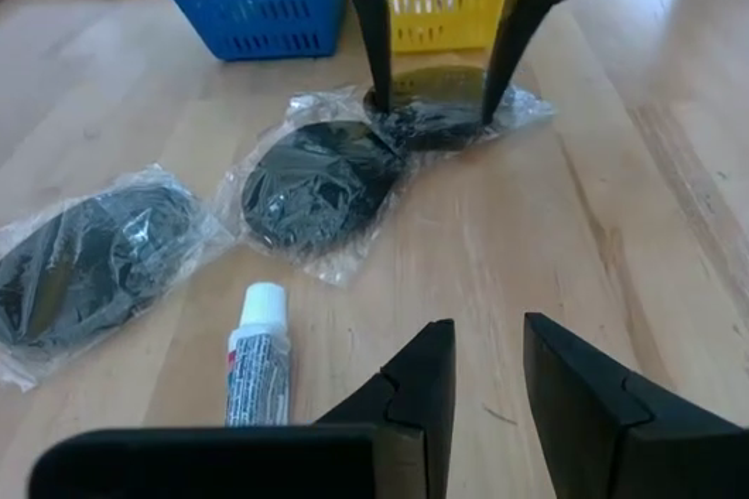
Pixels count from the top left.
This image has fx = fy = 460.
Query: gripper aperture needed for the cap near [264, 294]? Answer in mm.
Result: 16 millimetres
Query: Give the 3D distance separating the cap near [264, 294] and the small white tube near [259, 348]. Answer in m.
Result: 0.026 metres
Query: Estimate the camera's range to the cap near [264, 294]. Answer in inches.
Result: 7.0 inches
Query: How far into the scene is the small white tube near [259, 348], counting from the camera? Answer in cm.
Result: 15.9 centimetres
